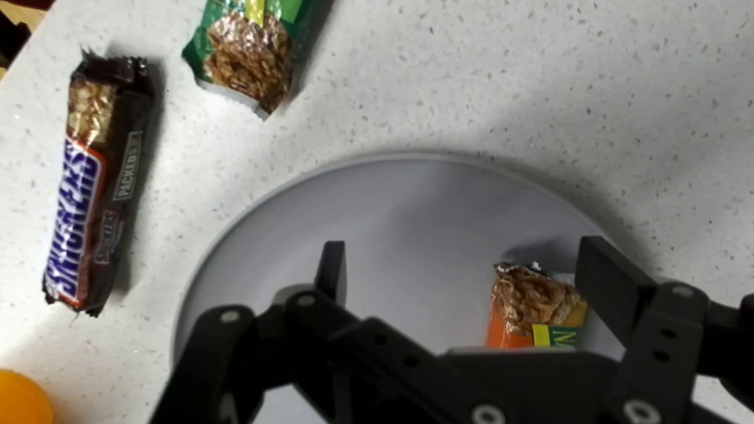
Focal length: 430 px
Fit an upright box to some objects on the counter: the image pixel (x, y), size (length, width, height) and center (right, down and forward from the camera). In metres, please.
- Snickers bar: [111, 100], [0.127, 0.031, 0.031], [-0.137, -0.013, 0.212] m

